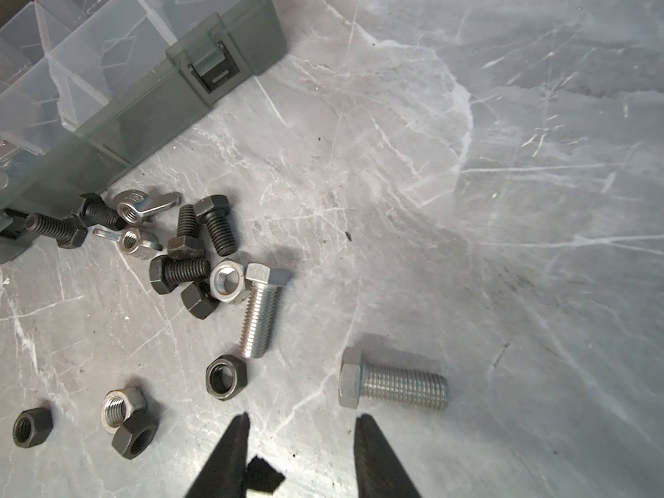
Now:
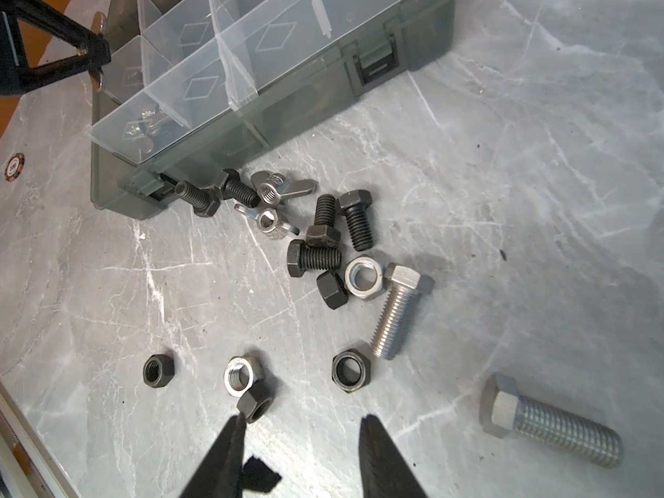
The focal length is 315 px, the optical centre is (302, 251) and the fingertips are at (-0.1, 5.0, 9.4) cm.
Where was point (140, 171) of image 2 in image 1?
out of view
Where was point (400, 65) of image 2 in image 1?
[241, 70]
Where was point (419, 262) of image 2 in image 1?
[279, 256]
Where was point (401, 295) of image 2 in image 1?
[261, 292]
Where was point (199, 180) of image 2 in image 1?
[60, 210]
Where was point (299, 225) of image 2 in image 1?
[165, 240]
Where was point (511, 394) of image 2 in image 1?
[355, 364]
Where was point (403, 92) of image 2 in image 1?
[252, 96]
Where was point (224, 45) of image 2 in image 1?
[57, 64]
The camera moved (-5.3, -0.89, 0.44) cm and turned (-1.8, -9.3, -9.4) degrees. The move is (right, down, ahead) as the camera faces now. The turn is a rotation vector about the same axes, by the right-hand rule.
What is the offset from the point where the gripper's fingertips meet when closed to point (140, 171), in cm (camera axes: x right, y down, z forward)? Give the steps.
In image 1: out of view, so can't triangulate
Estimated depth ≈ 24.2 cm
Right of the camera ≈ -12.5 cm
Down from the camera ≈ -5.8 cm
From the fingertips = (right, down, depth) - fingertips = (-12.5, -5.8, 24.2) - (-0.1, 5.0, 9.4) = (-12.4, -10.8, 14.8) cm
Between the fingers? no
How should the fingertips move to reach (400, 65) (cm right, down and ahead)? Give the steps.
In image 1: (241, 70)
Lens distortion: small
Corrected for the turn = (241, 70) rotated by (1.8, 9.3, 9.4) degrees = (323, 55)
Parallax in x = 323 - 400 = -77 px
Pixels from centre = 323 - 302 = 21 px
Depth = (focal length · move right - pixels from centre · move ahead) / parallax = (315 · (-5.3) - 21 · 0.44) / (-77) = (-1669.5 - 9.24) / (-77) = -1678.74 / (-77) = 21.8 cm
Right of the camera ≈ 6.8 cm
Down from the camera ≈ -12.1 cm
From the fingertips = (right, down, depth) - fingertips = (6.8, -12.1, 21.8) - (-0.1, 5.0, 9.4) = (6.9, -17.1, 12.4) cm
Between the fingers? no
